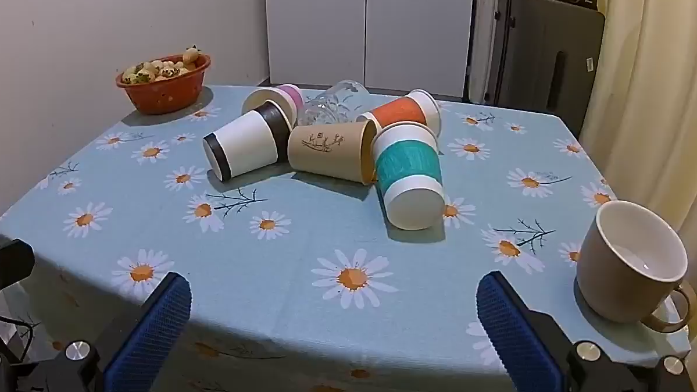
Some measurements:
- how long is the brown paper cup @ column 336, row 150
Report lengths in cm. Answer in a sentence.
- I'd put the brown paper cup @ column 336, row 150 at 9.1 cm.
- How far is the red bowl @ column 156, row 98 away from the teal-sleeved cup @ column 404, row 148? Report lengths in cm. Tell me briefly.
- Estimated: 43.8 cm.
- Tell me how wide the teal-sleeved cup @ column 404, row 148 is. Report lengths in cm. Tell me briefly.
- Probably around 5.9 cm.
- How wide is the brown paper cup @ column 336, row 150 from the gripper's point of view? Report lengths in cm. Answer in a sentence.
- My estimate is 5.6 cm.
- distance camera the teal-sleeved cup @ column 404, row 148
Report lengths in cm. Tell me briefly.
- About 33.3 cm.
